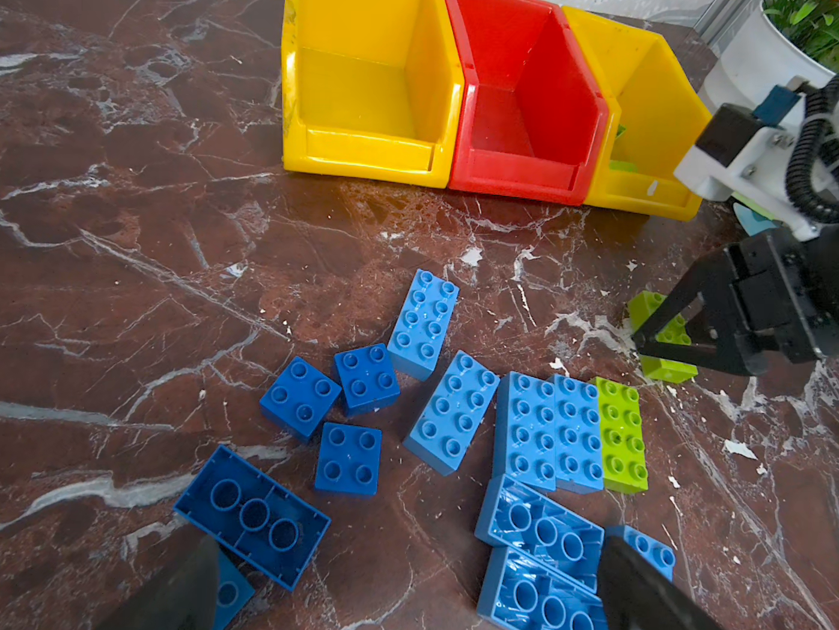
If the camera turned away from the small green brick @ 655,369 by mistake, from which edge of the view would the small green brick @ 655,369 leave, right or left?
right
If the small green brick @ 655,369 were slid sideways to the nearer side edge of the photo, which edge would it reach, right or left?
right
